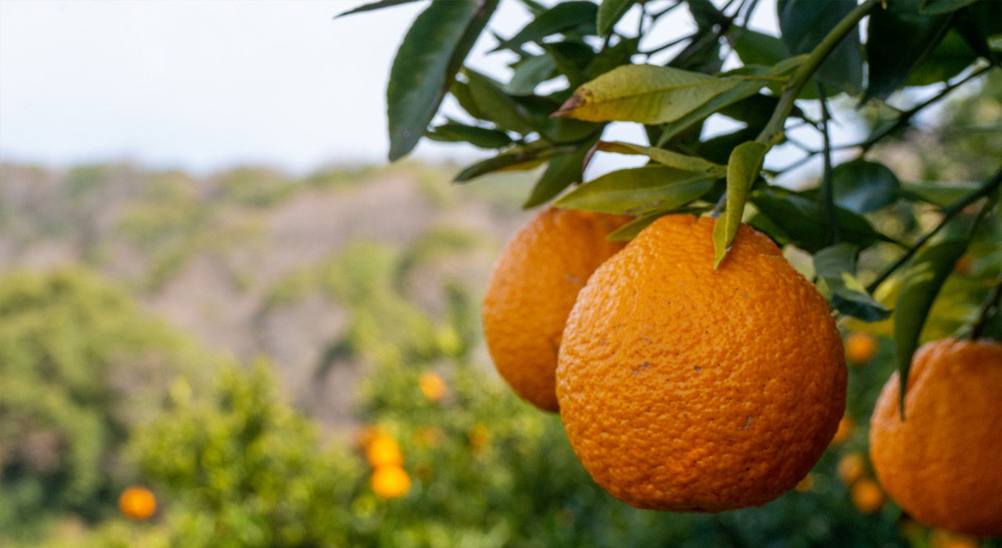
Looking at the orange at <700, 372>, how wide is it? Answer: 8.6 centimeters
